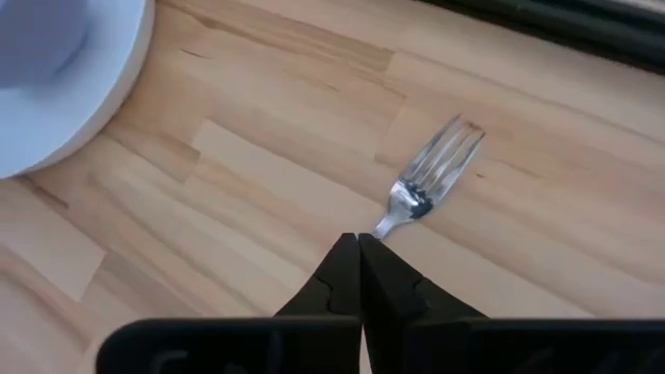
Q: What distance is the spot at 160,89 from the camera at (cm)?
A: 25.6
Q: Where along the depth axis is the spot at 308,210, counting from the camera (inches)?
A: 8.4
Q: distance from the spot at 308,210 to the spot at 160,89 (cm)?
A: 15.3
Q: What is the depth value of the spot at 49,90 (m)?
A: 0.268
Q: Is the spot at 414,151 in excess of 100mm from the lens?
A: Yes
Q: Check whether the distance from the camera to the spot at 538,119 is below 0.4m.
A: Yes
